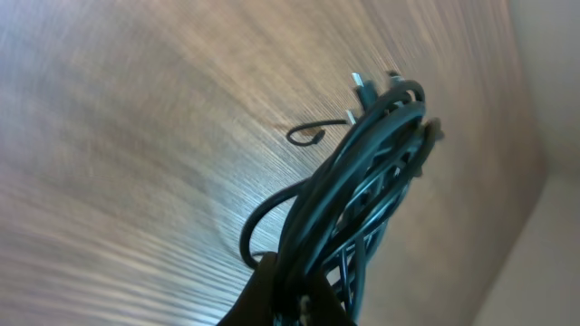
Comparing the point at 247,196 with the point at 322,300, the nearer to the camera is the point at 322,300.
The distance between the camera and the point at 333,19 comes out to 27.1 cm.
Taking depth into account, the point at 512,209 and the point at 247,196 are 65.9 cm apart.
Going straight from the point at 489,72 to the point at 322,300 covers 51.8 cm.
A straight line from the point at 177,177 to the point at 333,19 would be 19.7 cm long.
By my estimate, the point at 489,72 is 44.9 cm from the camera.
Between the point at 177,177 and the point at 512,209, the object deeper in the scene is the point at 512,209.
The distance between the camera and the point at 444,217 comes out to 48.1 cm.
